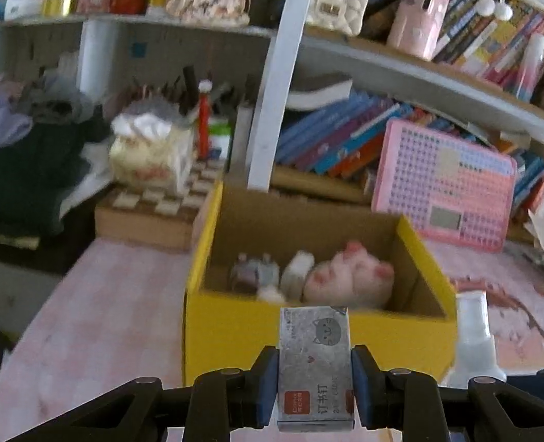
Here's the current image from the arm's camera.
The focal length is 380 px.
Compare the depth of point column 112, row 362 and point column 69, row 403; which is closer to the camera?
Point column 69, row 403 is in front.
How much distance separates the camera from point column 456, row 106? Give it in centimeters.
Depth: 86.1 centimetres.
Please give distance of point column 342, row 237 from point column 69, row 403. Give it in centimeters.
I get 36.5 centimetres.
Work out whether point column 342, row 237 or point column 407, row 195 is the more distant one.
Point column 407, row 195 is more distant.
Say which is more distant from the camera: point column 104, row 437 or point column 423, row 108.
Point column 423, row 108 sits farther back.
